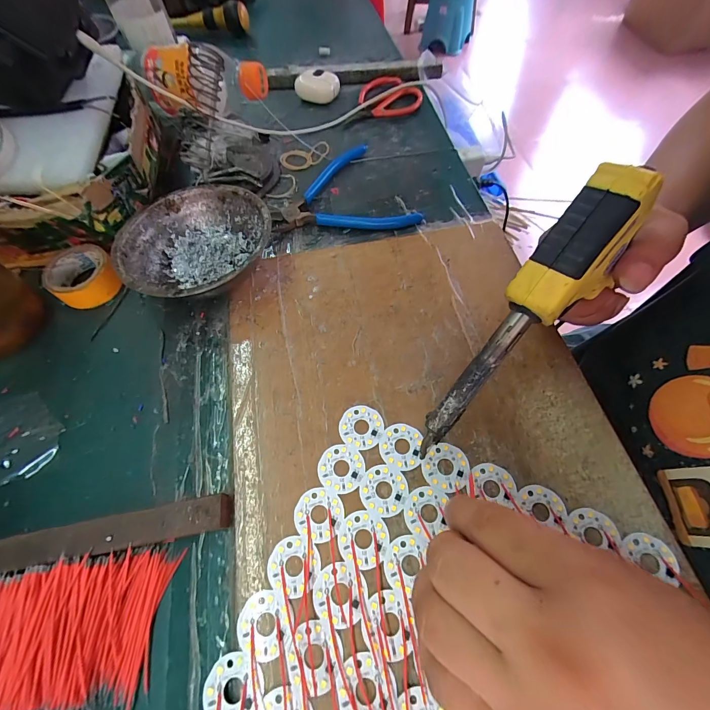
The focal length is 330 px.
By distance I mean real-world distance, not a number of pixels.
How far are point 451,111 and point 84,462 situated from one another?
25.34 inches

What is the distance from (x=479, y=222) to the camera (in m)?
0.331

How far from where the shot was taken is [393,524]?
0.207 metres

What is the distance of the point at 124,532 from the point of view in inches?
7.83

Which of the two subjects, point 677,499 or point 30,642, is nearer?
point 30,642

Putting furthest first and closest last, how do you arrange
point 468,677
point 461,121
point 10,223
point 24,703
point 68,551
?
point 461,121 → point 10,223 → point 68,551 → point 24,703 → point 468,677

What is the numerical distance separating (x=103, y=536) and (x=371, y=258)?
28.0 centimetres

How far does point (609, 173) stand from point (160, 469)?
314 millimetres

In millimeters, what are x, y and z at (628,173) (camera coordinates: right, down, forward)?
(129, -86, 157)

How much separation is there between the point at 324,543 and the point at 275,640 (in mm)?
53

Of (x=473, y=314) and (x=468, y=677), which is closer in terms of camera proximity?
(x=468, y=677)

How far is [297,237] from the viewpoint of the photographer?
325 millimetres

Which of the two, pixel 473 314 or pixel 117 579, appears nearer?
pixel 117 579

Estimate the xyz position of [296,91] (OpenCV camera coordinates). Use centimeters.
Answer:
(-7.5, -33.9, 42.7)

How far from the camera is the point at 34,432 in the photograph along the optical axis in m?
0.243

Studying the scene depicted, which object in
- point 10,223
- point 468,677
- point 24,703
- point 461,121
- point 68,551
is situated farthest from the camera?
point 461,121

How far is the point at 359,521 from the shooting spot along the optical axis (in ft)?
0.681

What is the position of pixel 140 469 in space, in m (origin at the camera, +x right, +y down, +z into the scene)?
(-0.148, 0.079, 0.230)

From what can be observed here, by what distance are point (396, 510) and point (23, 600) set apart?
0.208 m

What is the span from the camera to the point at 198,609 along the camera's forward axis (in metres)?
0.194

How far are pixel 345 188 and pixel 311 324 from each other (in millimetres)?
178

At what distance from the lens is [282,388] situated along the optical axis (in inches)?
9.82

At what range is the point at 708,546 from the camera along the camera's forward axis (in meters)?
0.189
